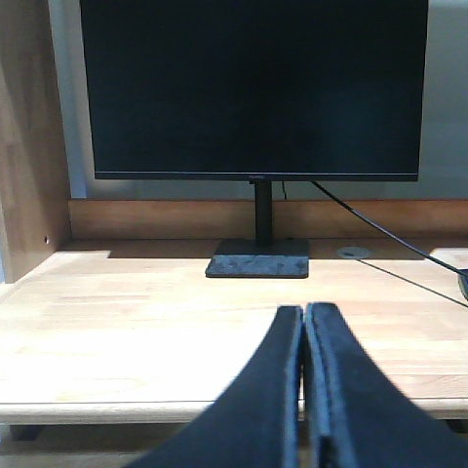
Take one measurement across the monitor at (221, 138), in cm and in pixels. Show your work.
Real size ≈ 55.8 cm
Opposite edges: (92, 138), (420, 138)
Size in the image = 420 - 92 = 328 px
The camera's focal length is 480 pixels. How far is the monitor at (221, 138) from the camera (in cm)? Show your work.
Depth = focal length · real size / size in the image = 480 · 55.8 / 328 = 81.7 cm
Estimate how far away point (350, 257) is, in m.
0.901
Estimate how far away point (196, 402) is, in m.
0.503
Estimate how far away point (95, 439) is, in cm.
53.0
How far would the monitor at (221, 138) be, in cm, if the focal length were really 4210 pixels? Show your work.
Depth = focal length · real size / size in the image = 4210 · 55.8 / 328 = 716.2 cm
